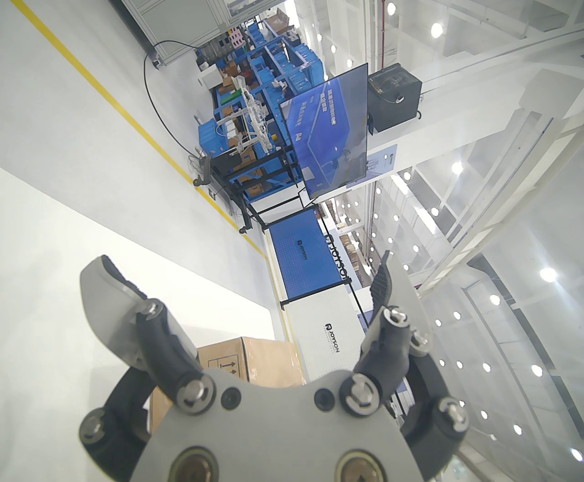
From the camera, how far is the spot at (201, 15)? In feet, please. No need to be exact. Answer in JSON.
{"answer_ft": 7}
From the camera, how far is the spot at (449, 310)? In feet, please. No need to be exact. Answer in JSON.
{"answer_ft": 19}
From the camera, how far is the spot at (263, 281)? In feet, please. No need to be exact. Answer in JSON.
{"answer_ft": 10}
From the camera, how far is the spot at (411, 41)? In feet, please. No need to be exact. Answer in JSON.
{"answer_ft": 13}
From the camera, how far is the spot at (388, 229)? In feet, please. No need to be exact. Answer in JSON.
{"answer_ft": 20}
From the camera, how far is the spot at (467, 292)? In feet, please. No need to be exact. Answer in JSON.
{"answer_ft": 17}
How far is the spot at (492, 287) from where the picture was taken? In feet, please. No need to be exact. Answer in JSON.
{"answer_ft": 15}
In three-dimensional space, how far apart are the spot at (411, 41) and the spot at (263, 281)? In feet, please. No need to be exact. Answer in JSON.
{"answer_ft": 18}
